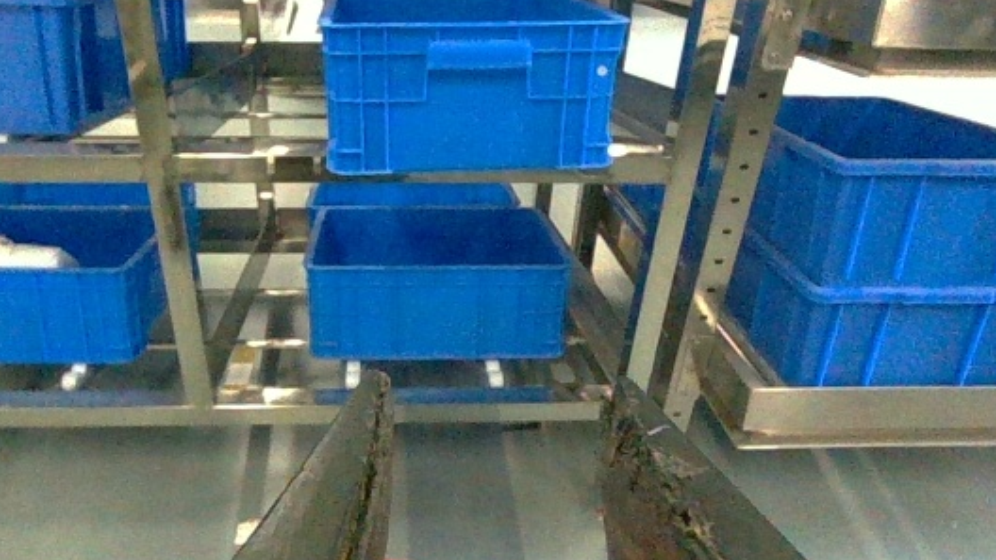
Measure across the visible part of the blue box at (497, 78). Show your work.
True size ≈ 30.6 cm
Edges: (327, 78), (614, 78)
Size in the image = 614 - 327 = 287 px
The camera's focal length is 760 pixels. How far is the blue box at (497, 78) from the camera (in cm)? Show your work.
Depth = focal length * true size / size in the image = 760 * 30.6 / 287 = 81.0 cm
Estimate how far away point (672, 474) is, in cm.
7.9
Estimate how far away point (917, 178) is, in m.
0.936
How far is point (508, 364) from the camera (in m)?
1.272
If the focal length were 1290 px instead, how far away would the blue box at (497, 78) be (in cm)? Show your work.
Depth = focal length * true size / size in the image = 1290 * 30.6 / 287 = 137.5 cm
